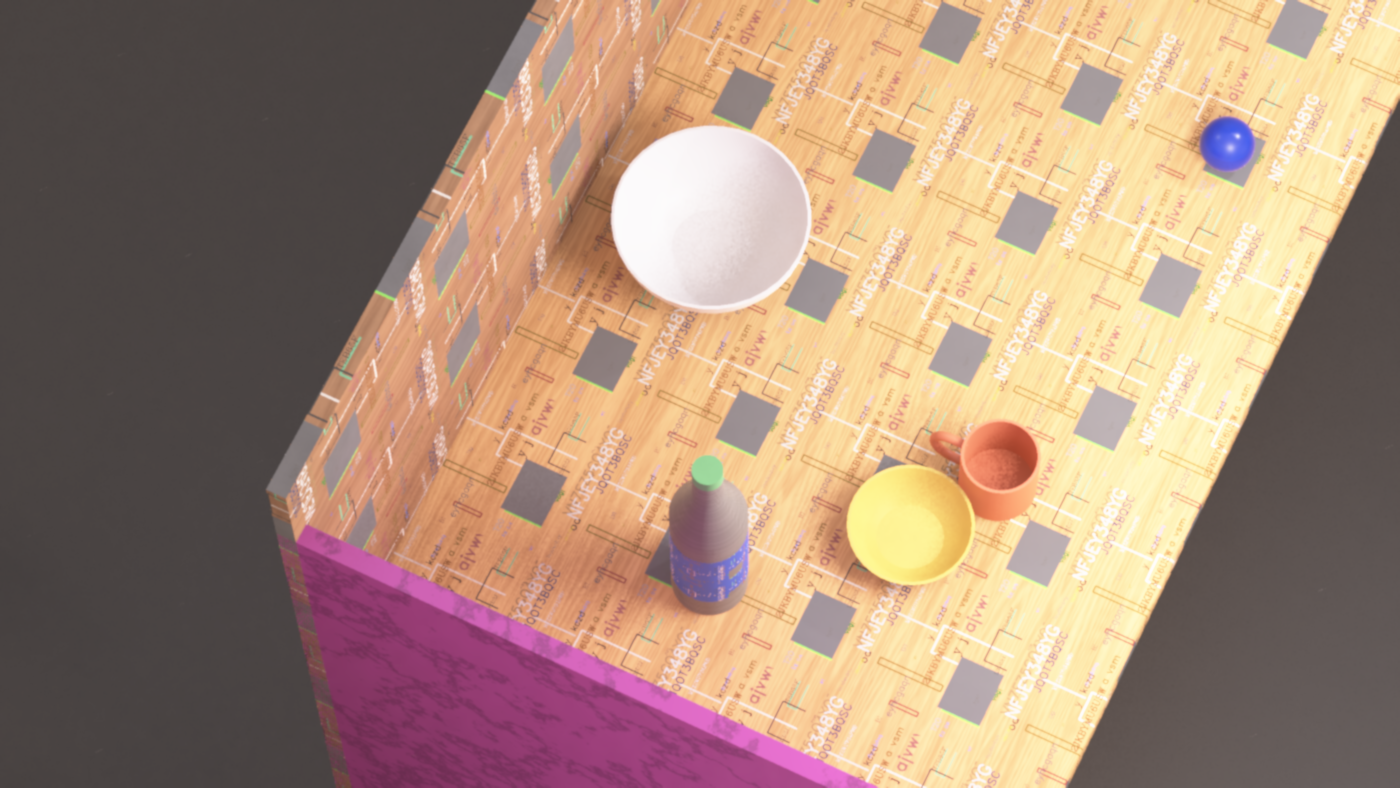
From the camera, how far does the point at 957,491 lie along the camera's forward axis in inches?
208.41

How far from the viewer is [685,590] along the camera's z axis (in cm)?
524.2

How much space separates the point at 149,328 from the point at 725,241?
1150 millimetres

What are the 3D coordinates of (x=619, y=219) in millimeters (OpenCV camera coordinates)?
(-80, -174, 5380)

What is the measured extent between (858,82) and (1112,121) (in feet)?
0.86

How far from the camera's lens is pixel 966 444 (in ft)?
17.29

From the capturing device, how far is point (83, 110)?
6.46 m

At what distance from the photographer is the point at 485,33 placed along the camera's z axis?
649.6cm

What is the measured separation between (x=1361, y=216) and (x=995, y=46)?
1.02 metres

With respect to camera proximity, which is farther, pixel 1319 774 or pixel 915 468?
pixel 1319 774

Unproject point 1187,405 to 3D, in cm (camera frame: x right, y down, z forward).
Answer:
(48.5, 1.1, 536.4)

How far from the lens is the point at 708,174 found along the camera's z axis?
17.836 feet

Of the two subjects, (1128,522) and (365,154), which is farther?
(365,154)

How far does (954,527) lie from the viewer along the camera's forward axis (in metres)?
5.30

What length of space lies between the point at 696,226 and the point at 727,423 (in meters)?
0.21

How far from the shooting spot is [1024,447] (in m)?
5.31

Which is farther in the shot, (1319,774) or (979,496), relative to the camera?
(1319,774)
